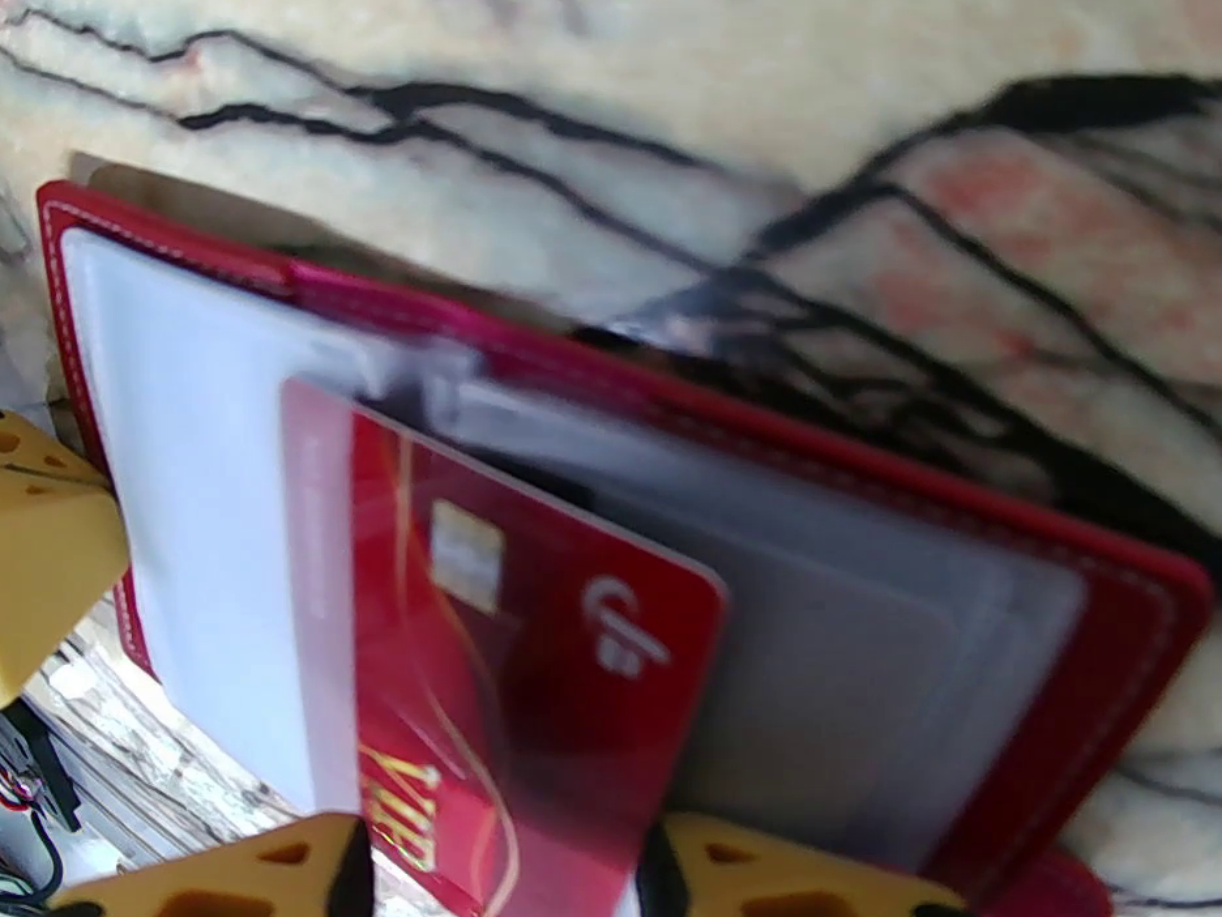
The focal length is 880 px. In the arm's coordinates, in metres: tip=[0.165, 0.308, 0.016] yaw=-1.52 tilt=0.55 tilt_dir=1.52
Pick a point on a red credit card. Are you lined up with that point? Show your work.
Red credit card: at (534, 649)
Where the gripper would land: (534, 783)
Gap right in the image ≈ -0.001 m
Gap up in the image ≈ 0.021 m
Image right, in the arm's axes = (cos(yaw), sin(yaw)) = (cos(-1.52), sin(-1.52)) = (0.051, -0.999)
Image up, in the arm's axes = (-sin(yaw), cos(yaw)) = (0.999, 0.051)
Move = gap right × image right + gap up × image up = -0.001 × (0.051, -0.999) + 0.021 × (0.999, 0.051) = (0.021, 0.002) m
Goal = tip + move = (0.165, 0.308) + (0.021, 0.002) = (0.186, 0.310) m
Distance to move = √(0.021² + 0.002²) = 0.021 m
Lined up (within 0.02 m)? 0.021 ≥ 0.02, so no
